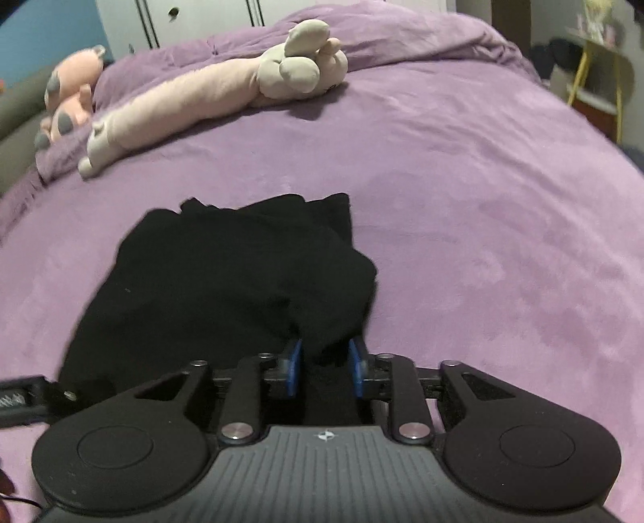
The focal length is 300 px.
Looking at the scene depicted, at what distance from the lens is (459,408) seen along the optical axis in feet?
0.221

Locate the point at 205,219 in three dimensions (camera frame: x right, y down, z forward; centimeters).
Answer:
(-10.4, -4.7, 24.5)

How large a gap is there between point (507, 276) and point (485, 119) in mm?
285

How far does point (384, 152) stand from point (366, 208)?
104 millimetres

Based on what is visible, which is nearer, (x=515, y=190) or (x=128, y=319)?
(x=128, y=319)

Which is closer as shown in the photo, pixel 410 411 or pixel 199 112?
pixel 410 411

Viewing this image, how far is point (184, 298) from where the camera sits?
0.576 ft

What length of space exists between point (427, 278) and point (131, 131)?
63.0 cm

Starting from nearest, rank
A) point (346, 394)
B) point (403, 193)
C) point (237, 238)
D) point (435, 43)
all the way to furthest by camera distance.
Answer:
point (346, 394)
point (237, 238)
point (403, 193)
point (435, 43)

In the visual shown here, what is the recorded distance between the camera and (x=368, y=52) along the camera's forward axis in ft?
1.988

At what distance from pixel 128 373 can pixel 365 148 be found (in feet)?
1.069

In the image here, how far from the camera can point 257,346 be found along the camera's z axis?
141 mm

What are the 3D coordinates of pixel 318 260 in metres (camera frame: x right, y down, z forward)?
(-0.004, -0.007, 0.172)

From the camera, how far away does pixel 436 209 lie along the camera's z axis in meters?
0.245

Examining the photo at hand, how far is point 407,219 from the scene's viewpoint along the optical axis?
0.801ft

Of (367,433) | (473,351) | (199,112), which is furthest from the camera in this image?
(199,112)

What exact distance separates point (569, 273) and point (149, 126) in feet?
2.273

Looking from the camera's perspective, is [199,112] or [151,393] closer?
[151,393]

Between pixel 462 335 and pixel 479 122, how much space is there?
32.1cm

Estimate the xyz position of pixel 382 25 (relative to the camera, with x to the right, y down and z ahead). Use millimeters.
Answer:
(152, -659, 585)

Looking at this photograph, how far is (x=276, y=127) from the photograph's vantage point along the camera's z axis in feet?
1.402

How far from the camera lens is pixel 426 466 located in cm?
4.6

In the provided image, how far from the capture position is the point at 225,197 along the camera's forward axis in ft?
1.049
